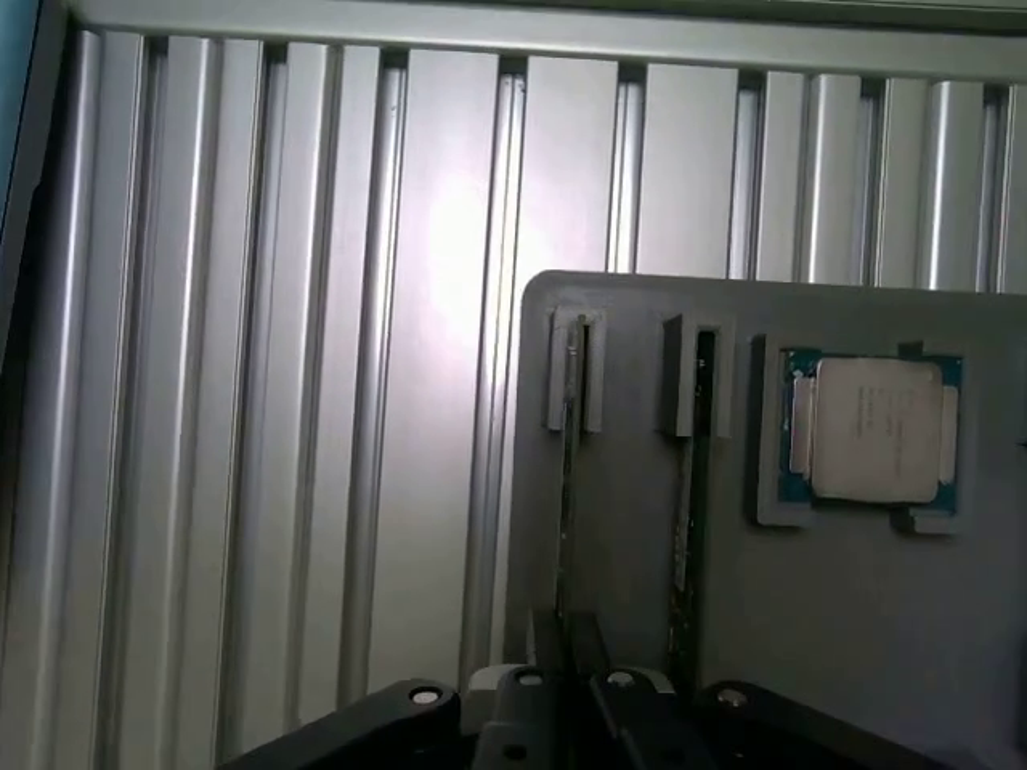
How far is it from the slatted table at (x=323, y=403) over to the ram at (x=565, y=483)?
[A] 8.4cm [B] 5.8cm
[A] 8.4cm
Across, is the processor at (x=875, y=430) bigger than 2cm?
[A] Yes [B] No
[A] Yes
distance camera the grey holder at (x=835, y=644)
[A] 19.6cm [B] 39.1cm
[A] 19.6cm
